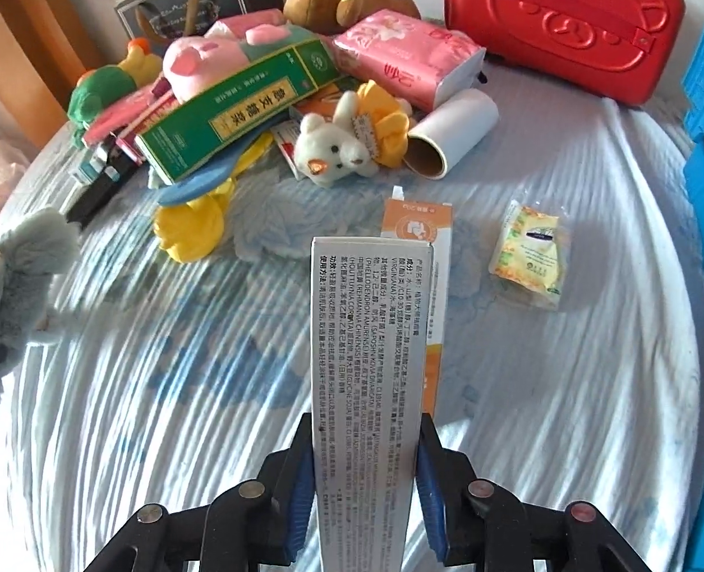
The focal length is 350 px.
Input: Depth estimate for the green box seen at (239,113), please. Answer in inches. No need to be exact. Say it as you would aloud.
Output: ten inches
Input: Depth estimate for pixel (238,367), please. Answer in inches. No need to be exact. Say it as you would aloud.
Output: eight inches
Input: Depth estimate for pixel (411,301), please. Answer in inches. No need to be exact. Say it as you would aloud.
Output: four inches
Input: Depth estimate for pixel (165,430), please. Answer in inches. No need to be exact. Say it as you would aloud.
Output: eight inches
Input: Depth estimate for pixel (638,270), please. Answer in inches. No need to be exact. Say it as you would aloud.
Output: eight inches
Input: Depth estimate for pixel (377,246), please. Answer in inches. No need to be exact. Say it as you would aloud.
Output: four inches
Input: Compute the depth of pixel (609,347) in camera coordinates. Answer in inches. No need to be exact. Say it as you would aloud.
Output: seven inches
